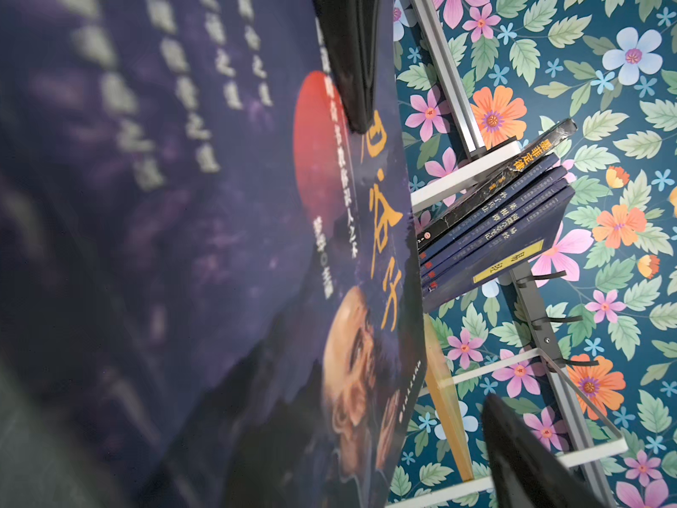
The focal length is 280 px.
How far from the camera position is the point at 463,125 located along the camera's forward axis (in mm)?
485

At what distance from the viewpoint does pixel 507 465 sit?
0.065 meters

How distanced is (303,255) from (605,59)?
678 mm

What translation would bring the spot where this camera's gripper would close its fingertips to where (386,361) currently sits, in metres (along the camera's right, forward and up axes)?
(0.013, 0.037, 0.001)

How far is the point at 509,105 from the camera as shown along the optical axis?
486mm

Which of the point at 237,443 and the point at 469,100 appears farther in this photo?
the point at 469,100

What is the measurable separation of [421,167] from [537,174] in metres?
0.314

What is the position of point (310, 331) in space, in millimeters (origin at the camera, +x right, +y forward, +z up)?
(-6, 71, -18)

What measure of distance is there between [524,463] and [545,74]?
62.6 cm

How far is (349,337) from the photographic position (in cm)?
9.3

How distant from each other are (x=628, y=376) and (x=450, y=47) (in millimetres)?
663

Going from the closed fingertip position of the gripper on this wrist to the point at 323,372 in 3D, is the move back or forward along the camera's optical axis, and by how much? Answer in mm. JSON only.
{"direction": "back", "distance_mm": 17}

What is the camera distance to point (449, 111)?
0.518 m

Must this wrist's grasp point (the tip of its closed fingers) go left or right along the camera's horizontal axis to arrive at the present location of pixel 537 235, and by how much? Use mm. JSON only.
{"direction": "right", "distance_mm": 202}

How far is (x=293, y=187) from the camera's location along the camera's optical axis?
2.46 inches

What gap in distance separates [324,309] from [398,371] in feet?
0.307

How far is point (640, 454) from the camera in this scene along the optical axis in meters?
0.480

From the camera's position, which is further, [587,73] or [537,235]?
[587,73]

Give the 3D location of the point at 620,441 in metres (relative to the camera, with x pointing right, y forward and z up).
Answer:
(0.268, 0.245, -0.168)

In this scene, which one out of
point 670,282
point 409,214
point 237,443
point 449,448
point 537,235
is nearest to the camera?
point 237,443

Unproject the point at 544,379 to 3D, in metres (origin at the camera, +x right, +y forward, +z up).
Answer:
(0.401, 0.518, -0.229)

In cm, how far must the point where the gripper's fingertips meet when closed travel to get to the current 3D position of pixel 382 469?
5.7

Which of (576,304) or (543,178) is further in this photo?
(576,304)

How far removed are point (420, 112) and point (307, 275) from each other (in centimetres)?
56.1

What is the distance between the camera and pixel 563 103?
18.08 inches

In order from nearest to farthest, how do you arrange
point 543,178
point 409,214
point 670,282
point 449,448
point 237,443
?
point 237,443 → point 449,448 → point 409,214 → point 543,178 → point 670,282

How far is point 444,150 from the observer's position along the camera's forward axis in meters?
0.528
